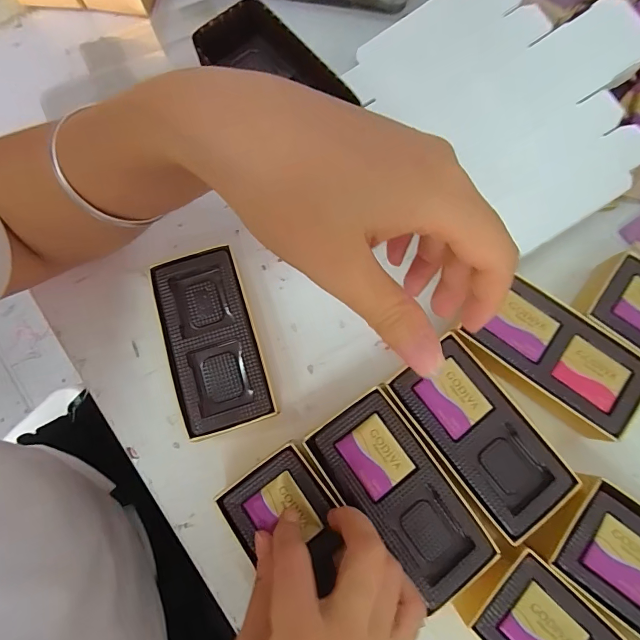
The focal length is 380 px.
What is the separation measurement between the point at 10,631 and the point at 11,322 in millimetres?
1078

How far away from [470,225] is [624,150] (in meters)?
0.23

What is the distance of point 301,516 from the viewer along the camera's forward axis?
8.77 inches

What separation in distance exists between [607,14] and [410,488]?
0.35m

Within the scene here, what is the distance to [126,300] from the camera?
0.922 feet

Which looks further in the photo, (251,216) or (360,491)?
(360,491)

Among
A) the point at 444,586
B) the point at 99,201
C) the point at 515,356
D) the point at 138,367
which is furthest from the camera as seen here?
the point at 138,367

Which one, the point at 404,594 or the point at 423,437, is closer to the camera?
the point at 404,594

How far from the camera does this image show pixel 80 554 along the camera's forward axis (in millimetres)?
235

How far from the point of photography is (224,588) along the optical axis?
0.24 m

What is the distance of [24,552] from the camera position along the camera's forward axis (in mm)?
196

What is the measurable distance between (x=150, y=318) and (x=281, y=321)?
0.10 m

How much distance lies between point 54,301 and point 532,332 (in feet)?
1.07

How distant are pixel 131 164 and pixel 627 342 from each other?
28.8 centimetres

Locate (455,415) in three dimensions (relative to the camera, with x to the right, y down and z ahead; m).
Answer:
(0.082, 0.057, 0.232)

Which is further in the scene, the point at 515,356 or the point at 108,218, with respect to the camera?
the point at 515,356

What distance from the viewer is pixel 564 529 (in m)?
0.22

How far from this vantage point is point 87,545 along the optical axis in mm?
246

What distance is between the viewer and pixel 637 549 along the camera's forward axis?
214 millimetres

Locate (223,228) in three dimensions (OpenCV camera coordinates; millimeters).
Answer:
(-73, -69, 291)

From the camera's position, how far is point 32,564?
0.20m

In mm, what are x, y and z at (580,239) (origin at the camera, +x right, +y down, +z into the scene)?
(194, -60, 287)

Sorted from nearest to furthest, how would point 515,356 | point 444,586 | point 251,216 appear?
1. point 251,216
2. point 444,586
3. point 515,356
